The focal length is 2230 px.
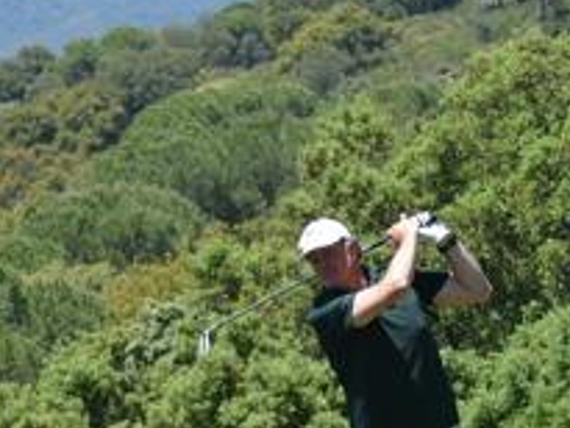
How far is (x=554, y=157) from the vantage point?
42477 millimetres

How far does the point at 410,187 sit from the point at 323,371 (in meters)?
4.76

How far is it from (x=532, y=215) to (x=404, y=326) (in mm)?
31591

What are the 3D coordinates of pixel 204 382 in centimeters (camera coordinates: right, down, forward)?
(-158, 329, 4370)

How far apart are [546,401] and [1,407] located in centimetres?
1356

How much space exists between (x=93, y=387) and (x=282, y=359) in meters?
7.26

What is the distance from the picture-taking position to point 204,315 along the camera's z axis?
4849 centimetres

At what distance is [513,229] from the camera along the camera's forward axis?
1705 inches

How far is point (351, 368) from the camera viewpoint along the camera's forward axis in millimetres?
11042

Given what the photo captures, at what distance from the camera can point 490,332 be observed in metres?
44.0

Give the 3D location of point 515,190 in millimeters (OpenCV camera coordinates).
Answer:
(4443, -456, 42893)

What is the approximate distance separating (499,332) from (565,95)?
5258 millimetres

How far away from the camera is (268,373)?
42.7 meters

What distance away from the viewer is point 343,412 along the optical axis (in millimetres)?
42221

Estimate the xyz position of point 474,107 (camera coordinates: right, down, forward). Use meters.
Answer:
(3.96, -2.24, 46.71)

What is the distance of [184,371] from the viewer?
45443mm

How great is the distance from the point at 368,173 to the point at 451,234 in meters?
34.9

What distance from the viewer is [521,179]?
140 feet
